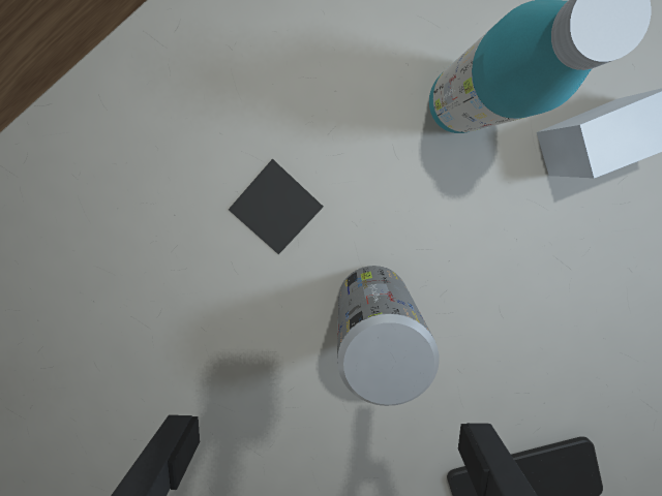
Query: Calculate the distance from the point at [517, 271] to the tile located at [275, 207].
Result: I get 0.234 metres.
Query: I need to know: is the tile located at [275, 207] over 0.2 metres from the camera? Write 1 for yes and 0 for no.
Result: 1
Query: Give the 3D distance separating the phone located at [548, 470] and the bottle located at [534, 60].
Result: Close to 0.407 metres.
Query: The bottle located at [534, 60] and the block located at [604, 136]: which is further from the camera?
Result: The block, by depth.
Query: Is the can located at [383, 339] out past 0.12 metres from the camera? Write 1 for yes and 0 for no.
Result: 1
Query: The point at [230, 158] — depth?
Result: The camera is 0.327 metres from the point at [230, 158].
